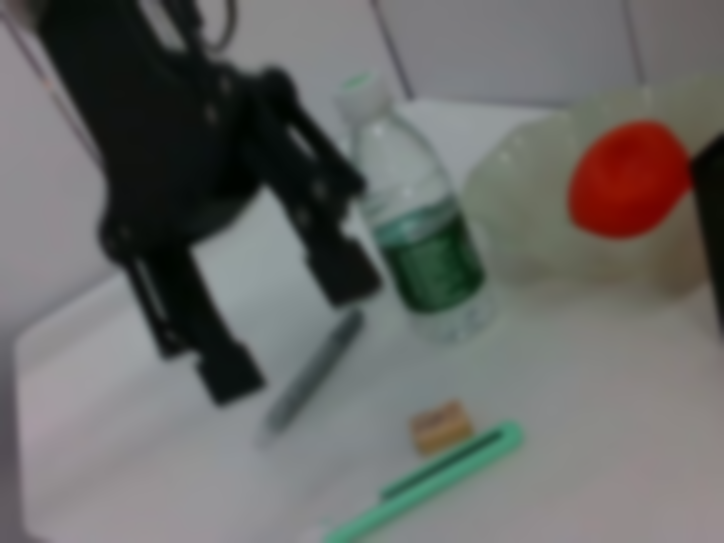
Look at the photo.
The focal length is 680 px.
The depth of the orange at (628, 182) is 17.3 in.
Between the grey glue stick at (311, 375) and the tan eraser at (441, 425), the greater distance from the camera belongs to the grey glue stick.
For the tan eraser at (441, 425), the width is 0.9 in.
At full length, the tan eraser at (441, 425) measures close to 1.3 in.
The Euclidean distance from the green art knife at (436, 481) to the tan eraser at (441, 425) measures 1.3 in.
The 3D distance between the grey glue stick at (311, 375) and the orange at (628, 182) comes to 9.6 in.
